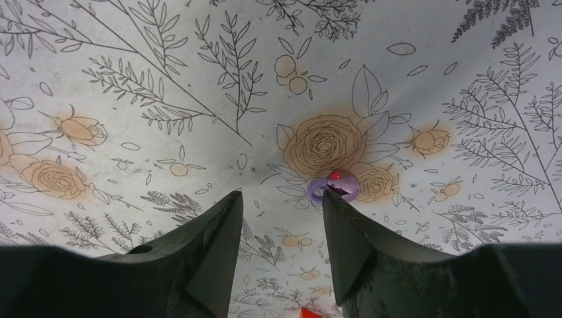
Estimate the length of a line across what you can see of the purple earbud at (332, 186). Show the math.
True size: about 2.9 cm
Opposite edges: (308, 188), (358, 184)
Size in pixels = sqrt((358 - 308)^2 + (188 - 184)^2) = 50 px
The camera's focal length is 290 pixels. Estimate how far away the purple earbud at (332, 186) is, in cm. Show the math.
Distance = focal length * true size / size in pixels = 290 * 2.9 / 50 = 16.8 cm
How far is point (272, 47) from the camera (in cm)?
11.6
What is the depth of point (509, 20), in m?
0.116
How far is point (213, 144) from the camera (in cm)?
14.3
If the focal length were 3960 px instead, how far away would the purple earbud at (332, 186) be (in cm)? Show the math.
Distance = focal length * true size / size in pixels = 3960 * 2.9 / 50 = 229.7 cm
